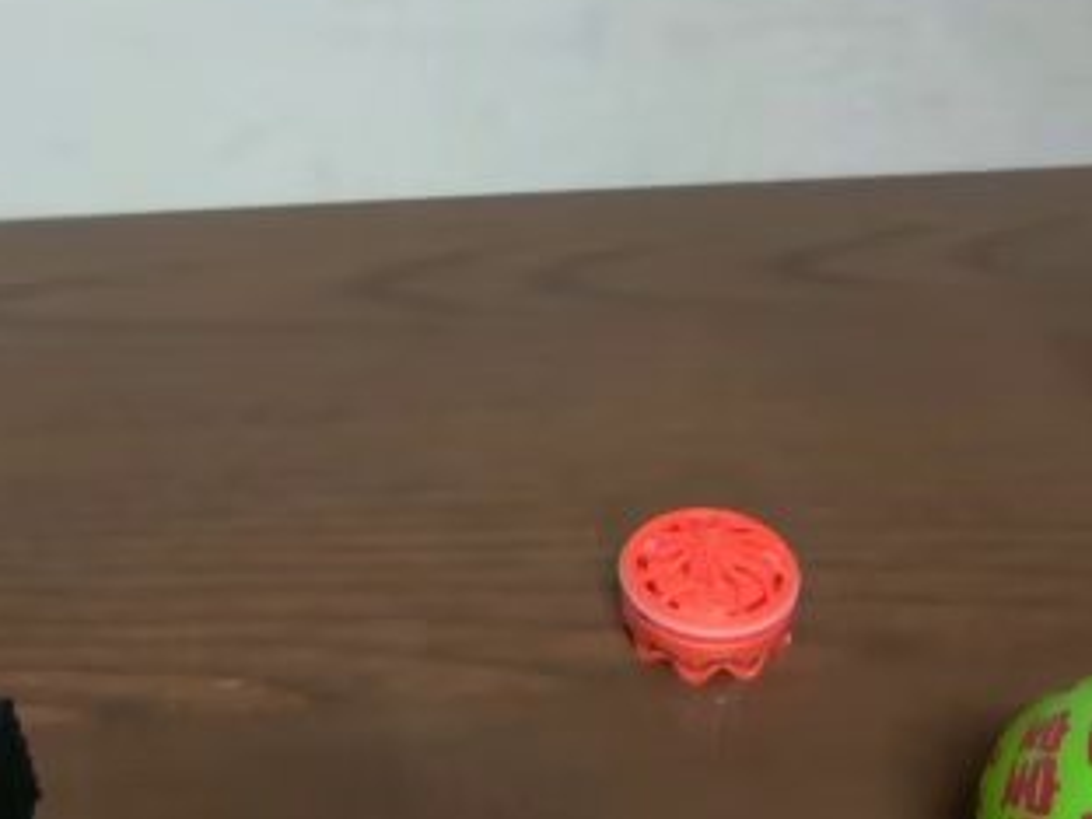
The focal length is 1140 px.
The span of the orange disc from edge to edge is 2 inches.
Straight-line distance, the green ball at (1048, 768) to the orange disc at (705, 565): 5 inches.
